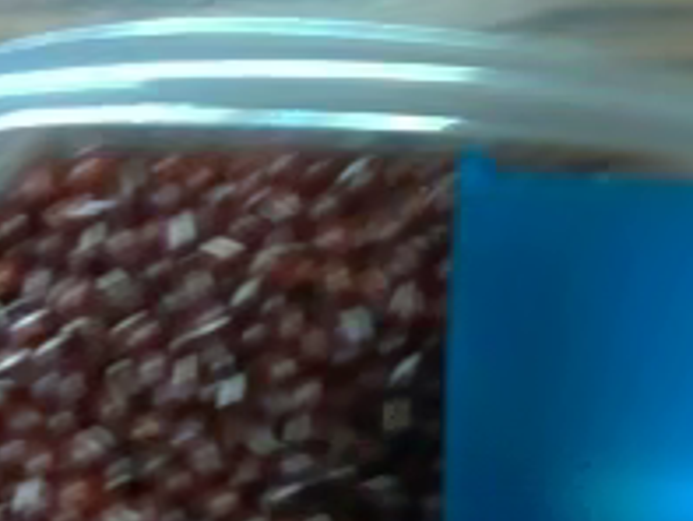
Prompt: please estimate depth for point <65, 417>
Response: around 18.4 centimetres

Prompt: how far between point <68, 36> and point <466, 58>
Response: around 7.5 centimetres

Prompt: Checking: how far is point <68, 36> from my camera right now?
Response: around 22.7 centimetres

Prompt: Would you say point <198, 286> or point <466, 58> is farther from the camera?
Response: point <466, 58>

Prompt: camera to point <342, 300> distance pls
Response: around 18.6 centimetres

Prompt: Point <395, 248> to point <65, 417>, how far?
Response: around 5.8 centimetres

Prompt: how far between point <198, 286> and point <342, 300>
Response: around 2.3 centimetres

